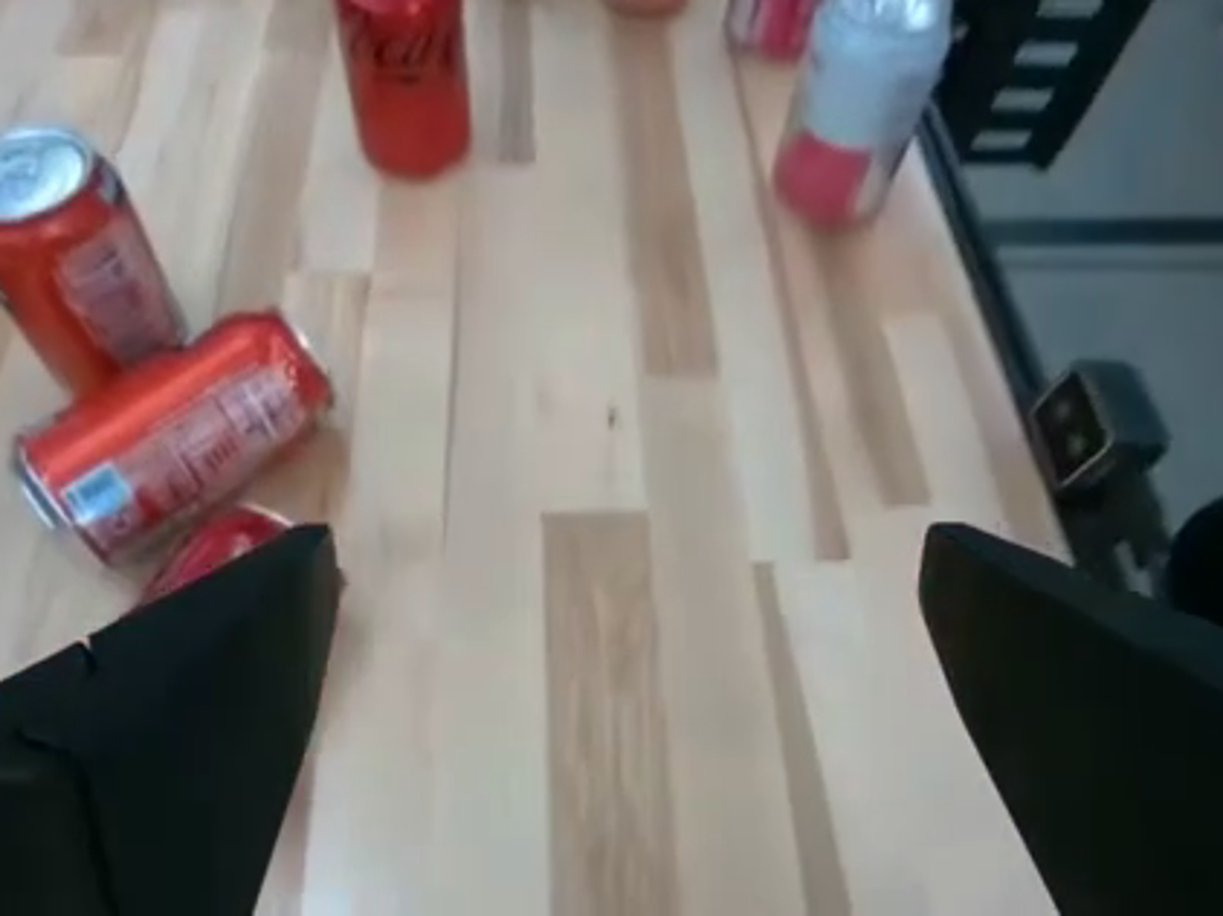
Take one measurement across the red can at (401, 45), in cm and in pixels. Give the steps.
True size ~ 6.0 cm
Endpoints: (342, 51), (461, 41)
Size in the image = sqrt((461 - 342)**2 + (51 - 41)**2) = 119 px
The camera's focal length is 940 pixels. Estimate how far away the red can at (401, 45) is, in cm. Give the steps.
Distance = focal length * true size / size in the image = 940 * 6.0 / 119 = 47.4 cm
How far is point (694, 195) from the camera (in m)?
0.546
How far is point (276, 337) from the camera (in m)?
0.390
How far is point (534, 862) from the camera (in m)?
0.328
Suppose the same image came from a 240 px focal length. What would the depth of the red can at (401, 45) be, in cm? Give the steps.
Distance = focal length * true size / size in the image = 240 * 6.0 / 119 = 12.1 cm
